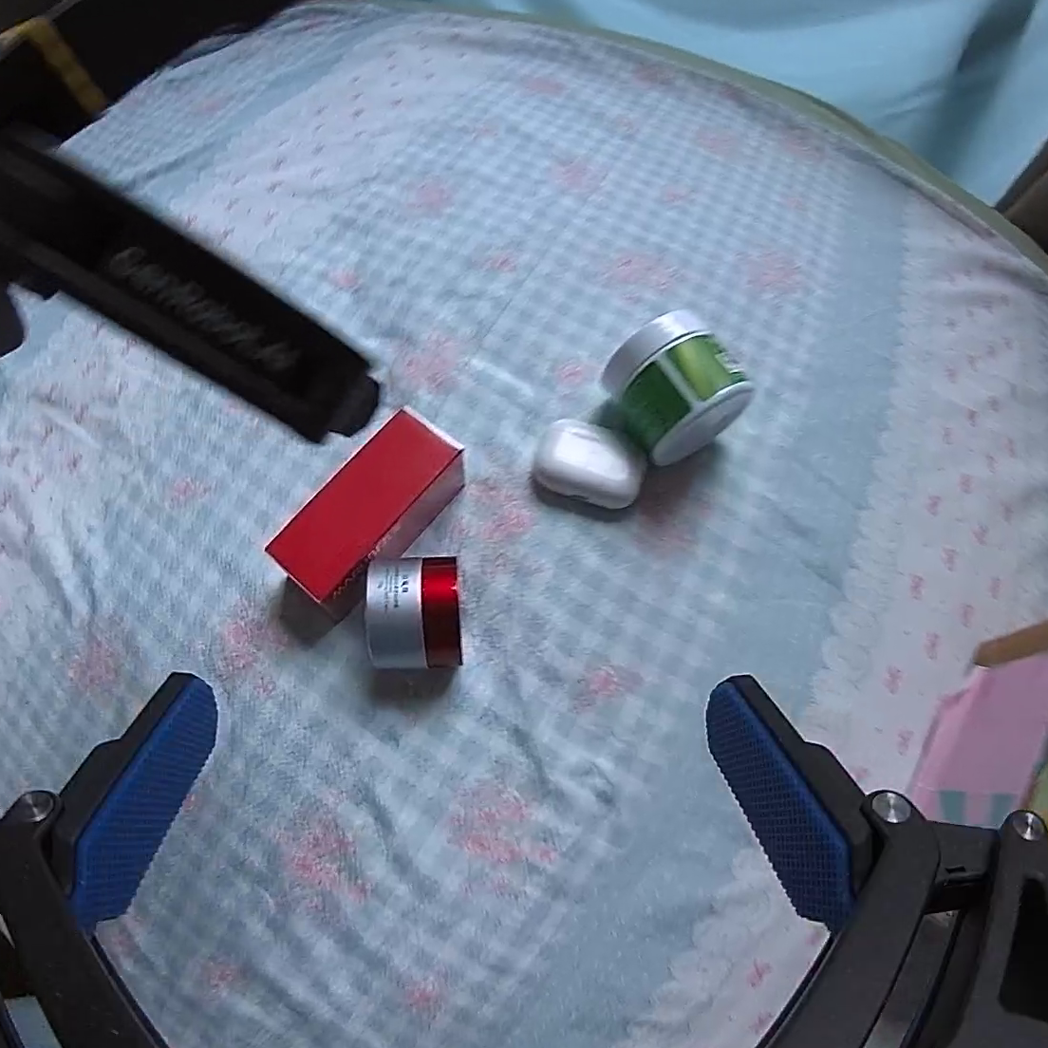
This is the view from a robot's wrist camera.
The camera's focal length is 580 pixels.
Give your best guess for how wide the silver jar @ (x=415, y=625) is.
4.2 cm
